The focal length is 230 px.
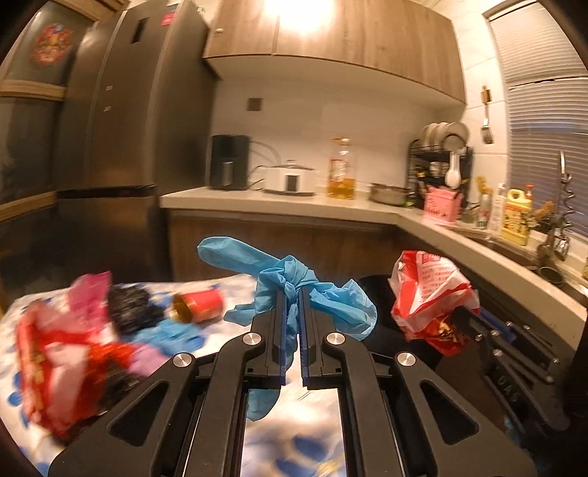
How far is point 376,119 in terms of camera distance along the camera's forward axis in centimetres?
126.8

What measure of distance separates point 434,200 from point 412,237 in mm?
231

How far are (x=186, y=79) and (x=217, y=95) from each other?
460mm

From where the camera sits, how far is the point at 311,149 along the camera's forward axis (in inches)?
51.97

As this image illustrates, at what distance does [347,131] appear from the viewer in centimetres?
129.6

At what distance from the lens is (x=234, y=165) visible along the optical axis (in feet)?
3.60

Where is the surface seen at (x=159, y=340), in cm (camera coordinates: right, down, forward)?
(-19.2, 14.5, 26.4)

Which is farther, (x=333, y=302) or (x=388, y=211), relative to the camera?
(x=388, y=211)

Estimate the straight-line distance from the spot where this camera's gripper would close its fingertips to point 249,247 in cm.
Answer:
4.1

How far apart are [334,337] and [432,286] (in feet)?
0.40

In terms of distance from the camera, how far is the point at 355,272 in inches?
37.45

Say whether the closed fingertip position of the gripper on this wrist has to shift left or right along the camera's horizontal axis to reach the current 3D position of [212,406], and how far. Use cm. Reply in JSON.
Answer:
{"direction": "left", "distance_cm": 2.1}

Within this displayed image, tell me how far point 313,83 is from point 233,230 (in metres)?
1.08

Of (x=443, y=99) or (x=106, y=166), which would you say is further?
(x=443, y=99)

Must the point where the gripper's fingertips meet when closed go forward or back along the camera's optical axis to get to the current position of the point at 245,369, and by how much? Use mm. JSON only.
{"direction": "back", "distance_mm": 65}

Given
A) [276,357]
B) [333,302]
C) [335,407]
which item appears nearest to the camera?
[276,357]

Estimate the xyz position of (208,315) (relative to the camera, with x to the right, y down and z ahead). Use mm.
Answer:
(-143, 127, 353)

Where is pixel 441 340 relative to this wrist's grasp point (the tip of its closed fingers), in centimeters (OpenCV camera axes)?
(12.2, 4.8, 1.3)

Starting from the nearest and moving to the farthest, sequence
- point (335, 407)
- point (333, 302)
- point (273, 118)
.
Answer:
point (333, 302)
point (335, 407)
point (273, 118)

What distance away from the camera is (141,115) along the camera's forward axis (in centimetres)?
61.0

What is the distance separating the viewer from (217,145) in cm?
106.8

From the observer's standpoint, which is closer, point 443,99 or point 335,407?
point 335,407

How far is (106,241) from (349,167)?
125.9 centimetres

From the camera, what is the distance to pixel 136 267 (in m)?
0.78

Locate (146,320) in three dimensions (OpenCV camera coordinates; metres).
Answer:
(-0.236, 0.129, 0.293)

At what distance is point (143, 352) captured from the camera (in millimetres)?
183

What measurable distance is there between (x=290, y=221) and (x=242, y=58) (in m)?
0.91
